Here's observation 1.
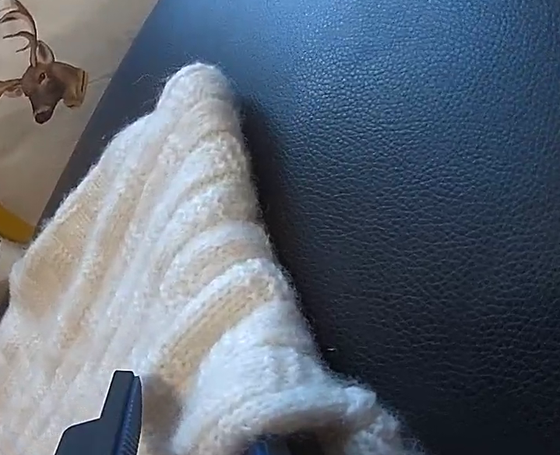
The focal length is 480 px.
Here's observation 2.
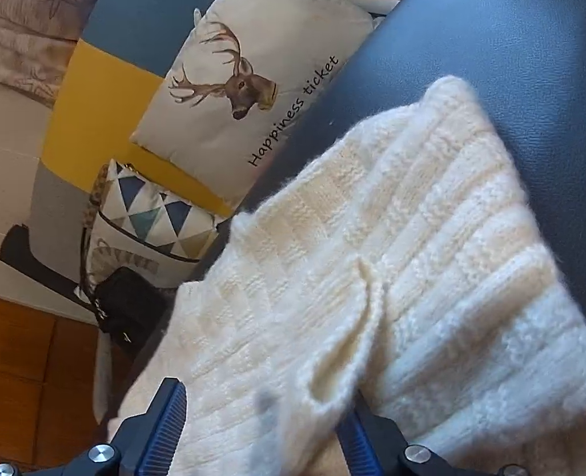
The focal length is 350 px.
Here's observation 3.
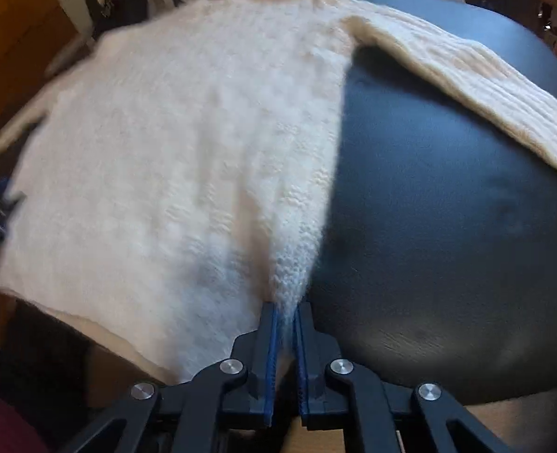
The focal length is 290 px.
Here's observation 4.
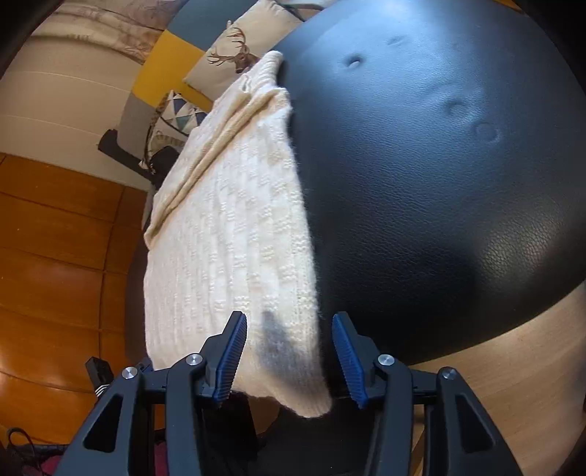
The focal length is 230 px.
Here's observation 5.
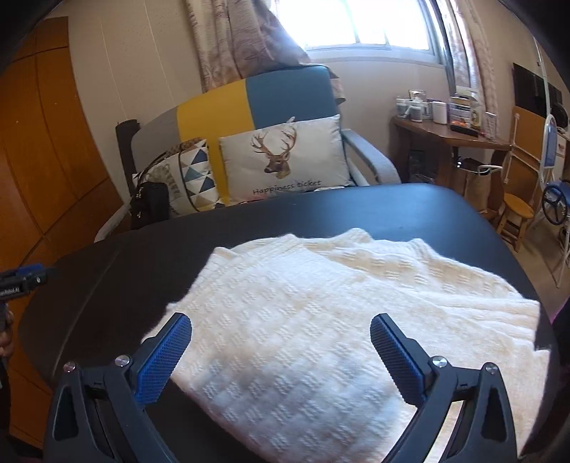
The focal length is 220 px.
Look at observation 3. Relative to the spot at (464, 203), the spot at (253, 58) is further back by 8.1 cm.
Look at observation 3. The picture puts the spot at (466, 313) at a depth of 12.3 cm.
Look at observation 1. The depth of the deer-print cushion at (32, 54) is 58.9 cm.
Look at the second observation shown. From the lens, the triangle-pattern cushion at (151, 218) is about 77.1 cm away.
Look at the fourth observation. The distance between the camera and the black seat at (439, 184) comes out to 9.2 cm.
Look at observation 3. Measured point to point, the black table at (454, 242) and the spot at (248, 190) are 12.4 cm apart.
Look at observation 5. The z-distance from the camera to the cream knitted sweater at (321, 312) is 24.2 cm.
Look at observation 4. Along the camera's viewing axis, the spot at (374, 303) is 10.9 cm out.
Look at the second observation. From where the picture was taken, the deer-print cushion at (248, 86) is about 61.9 cm away.
